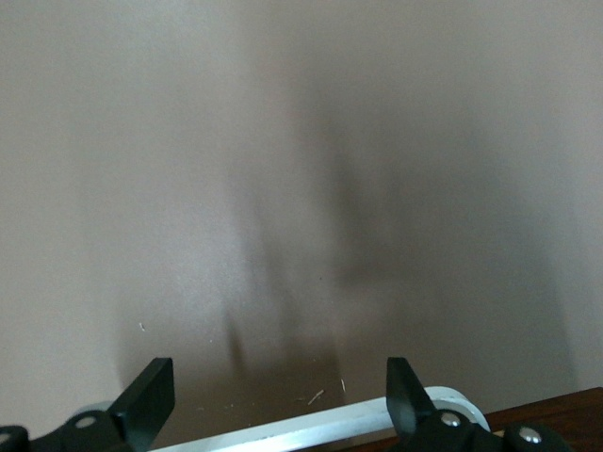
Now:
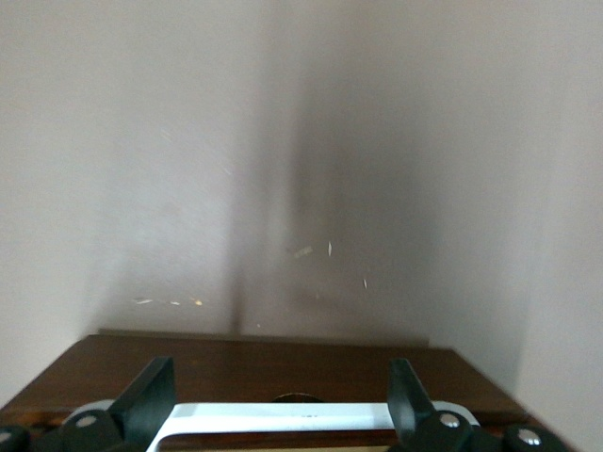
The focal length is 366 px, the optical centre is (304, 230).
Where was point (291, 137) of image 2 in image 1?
[265, 286]
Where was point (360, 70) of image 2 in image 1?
[314, 192]
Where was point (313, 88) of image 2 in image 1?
[271, 229]
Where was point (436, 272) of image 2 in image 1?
[477, 373]
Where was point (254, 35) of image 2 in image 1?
[196, 201]
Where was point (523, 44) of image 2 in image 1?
[486, 94]
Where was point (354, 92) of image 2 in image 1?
[316, 217]
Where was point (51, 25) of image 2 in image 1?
[15, 265]
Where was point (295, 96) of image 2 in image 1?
[255, 244]
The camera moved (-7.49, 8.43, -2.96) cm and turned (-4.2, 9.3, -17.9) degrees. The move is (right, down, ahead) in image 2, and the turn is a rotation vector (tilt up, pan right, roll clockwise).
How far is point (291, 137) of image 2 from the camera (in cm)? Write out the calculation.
Same point in image 1: (265, 286)
Lens distortion: small
Corrected for the turn = (265, 286) rotated by (4.2, -9.3, 17.9) degrees = (193, 236)
Disparity in y = 236 - 137 = 99 px
Pixels from centre = 236 - 230 = 6 px
Depth = (focal length × move down - pixels from centre × move ahead) / disparity = (366 × 8.43 - 6 × (-2.96)) / 99 = (3085.38 - (-17.76)) / 99 = 3103.14 / 99 = 31.3 cm
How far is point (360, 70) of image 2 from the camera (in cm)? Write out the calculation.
Same point in image 1: (314, 192)
Lens distortion: small
Corrected for the turn = (314, 192) rotated by (4.2, -9.3, 17.9) degrees = (271, 160)
Disparity in y = 160 - 70 = 90 px
Pixels from centre = 160 - 230 = -70 px
Depth = (focal length × move down - pixels from centre × move ahead) / disparity = (366 × 8.43 - (-70) × (-2.96)) / 90 = (3085.38 - 207.2) / 90 = 2878.18 / 90 = 32.0 cm
